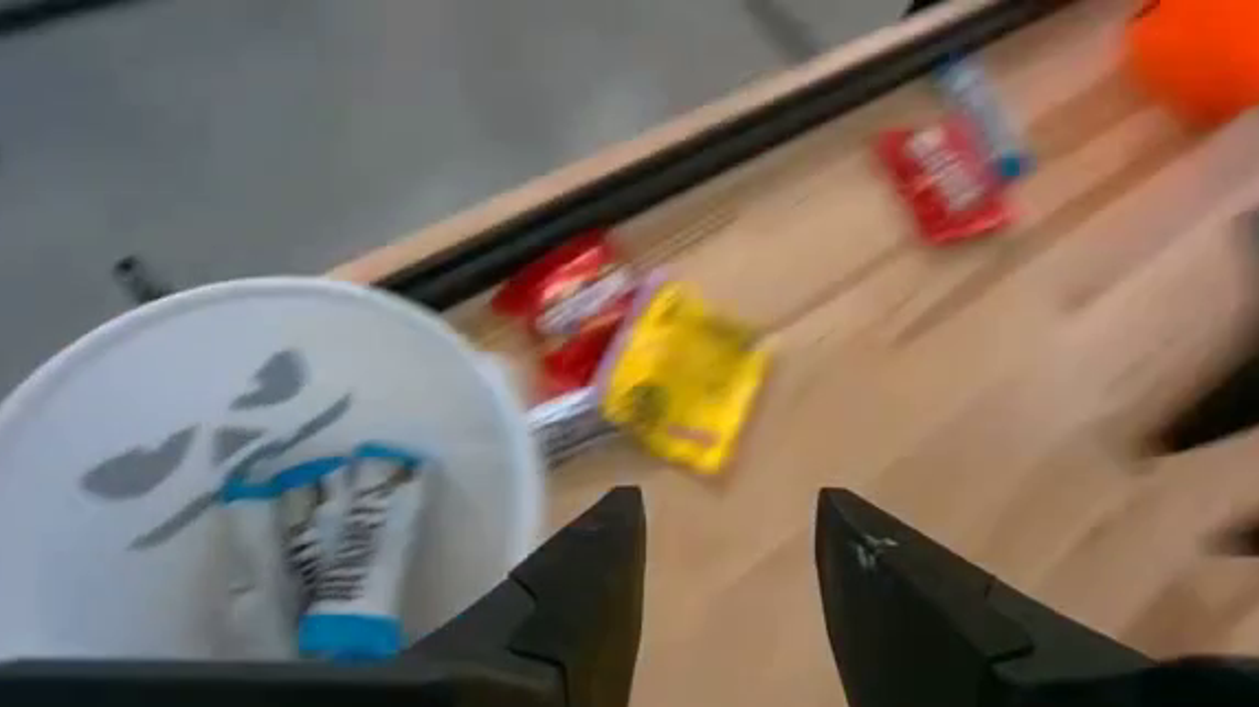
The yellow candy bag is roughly 7.3cm across.
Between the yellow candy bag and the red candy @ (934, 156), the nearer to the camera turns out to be the yellow candy bag.
